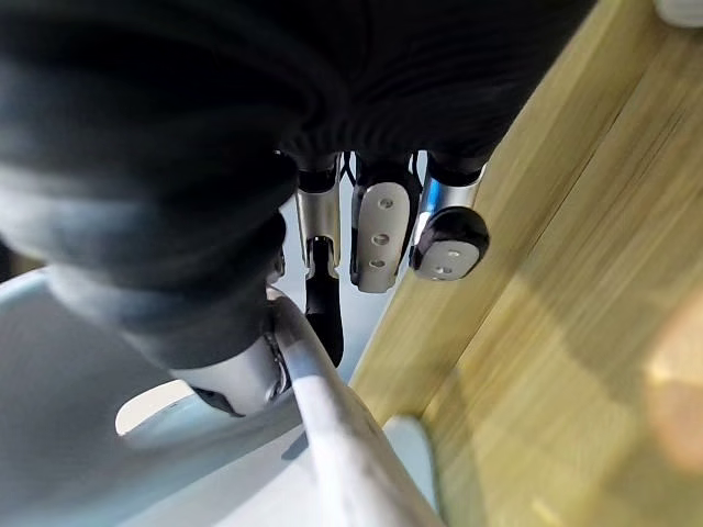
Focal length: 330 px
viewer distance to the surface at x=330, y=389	8.3 centimeters
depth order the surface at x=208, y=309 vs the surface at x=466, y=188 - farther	the surface at x=466, y=188
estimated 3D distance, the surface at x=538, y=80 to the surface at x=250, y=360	8.8 centimeters
